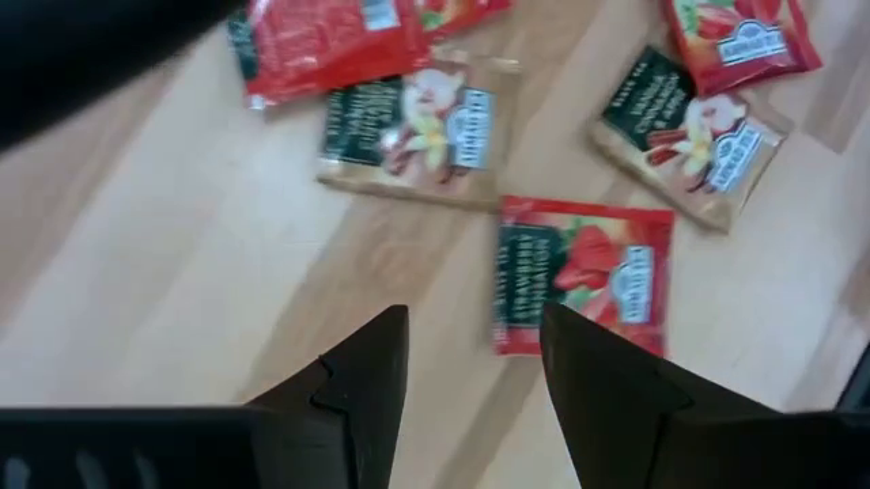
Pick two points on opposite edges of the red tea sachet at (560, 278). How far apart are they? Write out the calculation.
Actual size ~ 7.6 cm
Edges: (497, 274), (667, 287)
Size in pixels = sqrt((667 - 497)**2 + (287 - 274)**2) = 170 px
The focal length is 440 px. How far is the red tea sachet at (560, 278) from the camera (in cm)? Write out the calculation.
Distance from the camera = focal length * actual size / size in pixels = 440 * 7.6 / 170 = 19.7 cm
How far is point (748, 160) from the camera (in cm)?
19.5
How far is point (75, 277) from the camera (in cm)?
17.2
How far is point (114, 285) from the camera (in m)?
0.173
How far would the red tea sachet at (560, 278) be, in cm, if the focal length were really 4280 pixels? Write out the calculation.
Distance from the camera = focal length * actual size / size in pixels = 4280 * 7.6 / 170 = 191.3 cm
